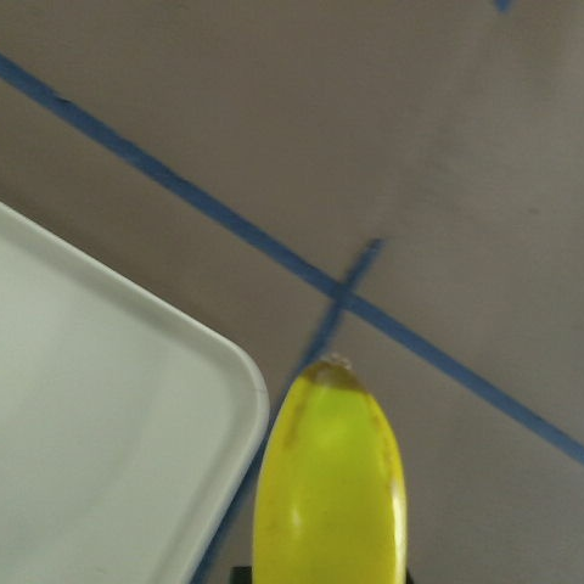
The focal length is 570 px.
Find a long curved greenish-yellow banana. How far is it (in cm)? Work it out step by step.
Pixel: (331, 511)
Edges: (260, 472), (402, 472)
Size in the image = 402 − 260 = 142 px
Real size ≈ 3.5 cm
Depth = focal length × real size ÷ size in the image = 570 × 3.5 ÷ 142 = 14.0 cm
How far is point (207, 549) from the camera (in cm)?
27.7
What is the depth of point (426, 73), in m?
0.33
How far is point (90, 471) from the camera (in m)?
0.26
